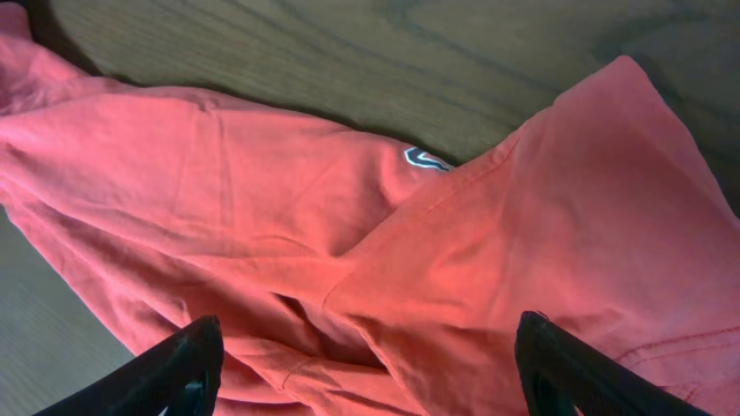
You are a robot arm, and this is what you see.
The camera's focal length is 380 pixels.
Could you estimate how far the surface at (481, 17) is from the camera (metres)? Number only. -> 0.232
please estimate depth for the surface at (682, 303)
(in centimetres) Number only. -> 17.4
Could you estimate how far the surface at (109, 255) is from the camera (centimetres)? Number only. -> 29.4
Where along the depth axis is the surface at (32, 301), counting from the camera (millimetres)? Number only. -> 326
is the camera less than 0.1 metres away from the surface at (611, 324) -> no
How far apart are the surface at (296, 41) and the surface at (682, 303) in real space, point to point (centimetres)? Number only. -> 27.5
